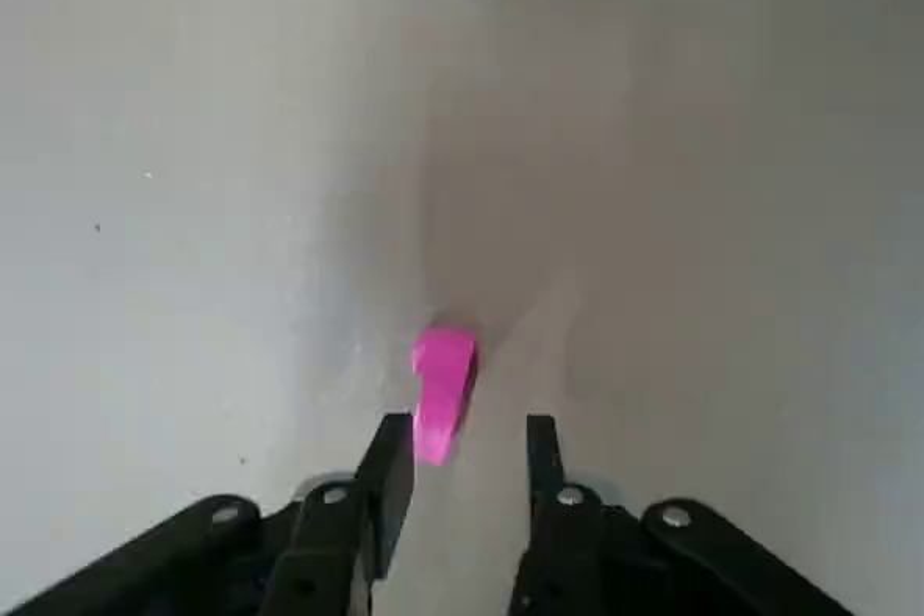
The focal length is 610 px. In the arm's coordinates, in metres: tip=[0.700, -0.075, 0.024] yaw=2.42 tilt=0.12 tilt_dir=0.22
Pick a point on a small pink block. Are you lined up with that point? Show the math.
Small pink block: pixel (446, 349)
Spot straight below the gripper: (482, 401)
Offset right in the picture ~ -0.009 m
Offset up in the picture ~ 0.020 m
Picture right, in the arm's axes = (cos(yaw), sin(yaw)) = (cos(2.42), sin(2.42)) = (-0.751, 0.661)
Picture up, in the arm's axes = (-sin(yaw), cos(yaw)) = (-0.661, -0.751)
Move = offset right * picture right + offset up * picture up = -0.009 * (-0.751, 0.661) + 0.020 * (-0.661, -0.751) = (-0.006, -0.021) m
Target = tip + move = (0.700, -0.075) + (-0.006, -0.021) = (0.694, -0.096) m
Length of the move = sqrt((-0.006)**2 + (-0.021)**2) = 0.022 m
Lined up (within 0.02 m)? 0.022 >= 0.02, so no
